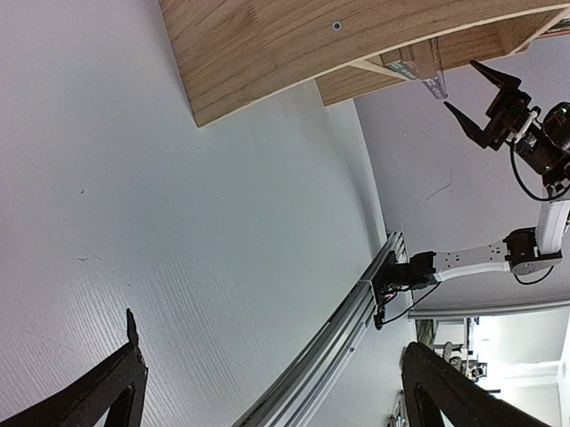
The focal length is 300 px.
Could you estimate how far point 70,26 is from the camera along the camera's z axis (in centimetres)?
23.0

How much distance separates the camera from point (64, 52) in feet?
0.747

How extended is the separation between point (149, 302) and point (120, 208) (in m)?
0.099

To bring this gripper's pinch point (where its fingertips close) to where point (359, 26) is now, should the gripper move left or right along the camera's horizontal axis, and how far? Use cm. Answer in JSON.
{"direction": "right", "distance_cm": 7.0}

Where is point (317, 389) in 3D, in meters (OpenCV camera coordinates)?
(0.071, 0.320, 0.471)

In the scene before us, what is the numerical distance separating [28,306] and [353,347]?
1.910 feet

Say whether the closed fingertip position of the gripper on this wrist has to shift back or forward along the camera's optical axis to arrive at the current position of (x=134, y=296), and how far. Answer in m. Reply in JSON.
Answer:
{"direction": "forward", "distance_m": 0.175}

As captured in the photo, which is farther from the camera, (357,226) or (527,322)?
(527,322)

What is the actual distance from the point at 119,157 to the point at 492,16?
0.357 metres

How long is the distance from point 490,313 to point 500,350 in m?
4.222

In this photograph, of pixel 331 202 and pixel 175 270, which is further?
pixel 331 202

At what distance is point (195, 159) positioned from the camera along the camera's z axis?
355 mm

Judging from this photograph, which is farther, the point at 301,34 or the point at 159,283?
the point at 159,283

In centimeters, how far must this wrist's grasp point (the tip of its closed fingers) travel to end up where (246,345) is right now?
31.4

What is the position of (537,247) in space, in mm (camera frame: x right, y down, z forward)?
(562, 85, 487)

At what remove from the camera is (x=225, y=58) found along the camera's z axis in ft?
1.002

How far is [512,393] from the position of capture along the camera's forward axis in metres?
3.221

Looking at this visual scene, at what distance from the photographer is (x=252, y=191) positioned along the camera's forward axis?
16.93 inches

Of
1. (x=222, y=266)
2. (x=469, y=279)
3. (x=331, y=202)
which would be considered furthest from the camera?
(x=469, y=279)

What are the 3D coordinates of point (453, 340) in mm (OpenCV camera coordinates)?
(2604, 1949, 3690)

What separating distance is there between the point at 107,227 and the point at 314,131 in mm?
456

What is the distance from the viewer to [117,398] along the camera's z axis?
74 mm

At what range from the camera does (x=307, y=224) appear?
53.4 centimetres

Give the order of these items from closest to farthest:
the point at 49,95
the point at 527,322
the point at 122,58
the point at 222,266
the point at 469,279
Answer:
the point at 49,95
the point at 122,58
the point at 222,266
the point at 469,279
the point at 527,322

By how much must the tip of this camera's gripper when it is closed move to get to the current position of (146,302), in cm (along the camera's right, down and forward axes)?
(-13.1, 4.2, 18.5)

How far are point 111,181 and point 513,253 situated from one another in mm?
743

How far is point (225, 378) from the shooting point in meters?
0.339
